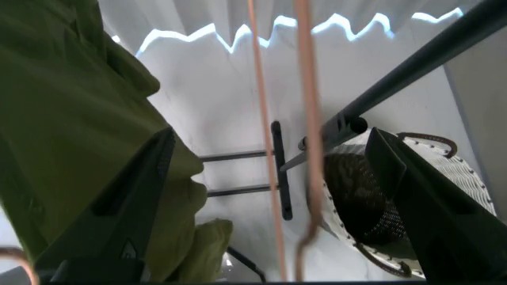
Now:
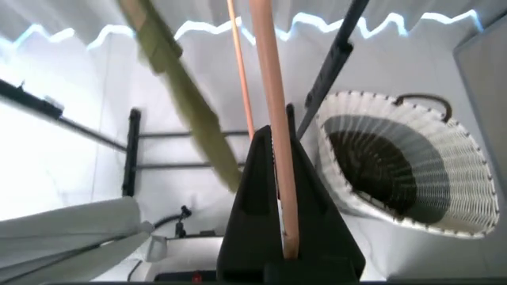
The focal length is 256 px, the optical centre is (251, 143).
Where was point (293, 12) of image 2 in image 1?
[274, 15]
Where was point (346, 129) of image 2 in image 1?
[338, 152]
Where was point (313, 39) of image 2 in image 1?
[294, 45]
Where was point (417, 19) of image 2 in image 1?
[405, 20]
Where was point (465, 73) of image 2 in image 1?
[452, 75]
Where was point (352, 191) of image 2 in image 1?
[355, 245]
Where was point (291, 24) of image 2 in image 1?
[272, 29]
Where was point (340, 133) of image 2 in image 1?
[331, 155]
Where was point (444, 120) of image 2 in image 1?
[448, 156]
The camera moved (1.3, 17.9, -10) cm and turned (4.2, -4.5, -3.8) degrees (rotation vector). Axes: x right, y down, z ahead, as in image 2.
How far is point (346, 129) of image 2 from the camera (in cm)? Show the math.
In image 1: (338, 152)
Lens distortion: small
Without the rotation = (338, 152) rotated by (-4.2, 4.5, 3.8) degrees = (360, 178)
Parallax in y = 178 - 129 = 49 px
Pixels from centre = 178 - 143 = 35 px
Depth = (focal length * move down - pixels from centre * move ahead) / parallax = (256 * 17.9 - 35 * (-10)) / 49 = (4582.4 - (-350)) / 49 = 4932.4 / 49 = 100.7 cm
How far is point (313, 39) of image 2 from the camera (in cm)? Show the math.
In image 1: (294, 45)
Lens distortion: small
Without the rotation = (294, 45) rotated by (-4.2, 4.5, 3.8) degrees = (319, 68)
Parallax in y = 68 - 39 = 29 px
Pixels from centre = 68 - 143 = -75 px
Depth = (focal length * move down - pixels from centre * move ahead) / parallax = (256 * 17.9 - (-75) * (-10)) / 29 = (4582.4 - 750) / 29 = 3832.4 / 29 = 132.2 cm
